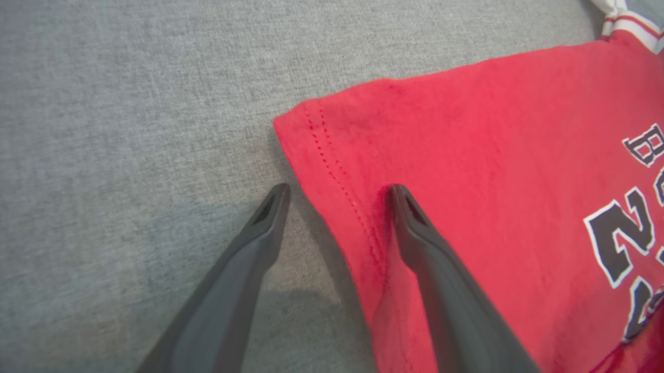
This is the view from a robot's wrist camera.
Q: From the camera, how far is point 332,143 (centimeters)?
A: 9.8 cm.
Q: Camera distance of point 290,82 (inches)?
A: It's about 4.0 in away.
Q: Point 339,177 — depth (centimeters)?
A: Estimated at 9.6 cm.
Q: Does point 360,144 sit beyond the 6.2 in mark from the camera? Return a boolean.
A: False
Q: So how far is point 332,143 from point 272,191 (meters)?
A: It comes to 0.029 m.
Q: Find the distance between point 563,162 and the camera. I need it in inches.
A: 5.3 in or so.
